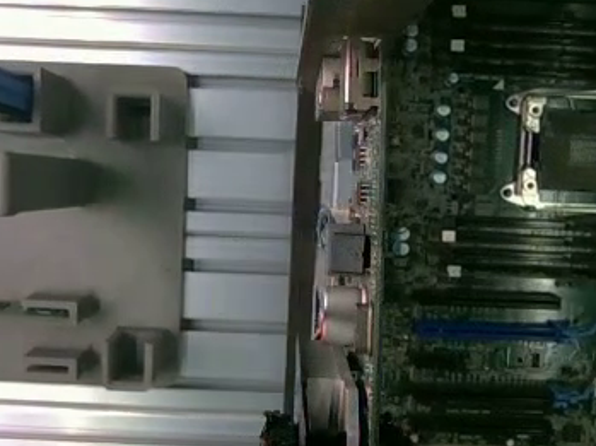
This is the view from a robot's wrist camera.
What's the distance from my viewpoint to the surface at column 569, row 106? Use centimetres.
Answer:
roughly 41.7 centimetres
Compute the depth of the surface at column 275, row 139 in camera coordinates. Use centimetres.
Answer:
roughly 43.9 centimetres
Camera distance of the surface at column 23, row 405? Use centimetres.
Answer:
roughly 45.0 centimetres
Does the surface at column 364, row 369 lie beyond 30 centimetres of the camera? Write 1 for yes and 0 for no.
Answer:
0
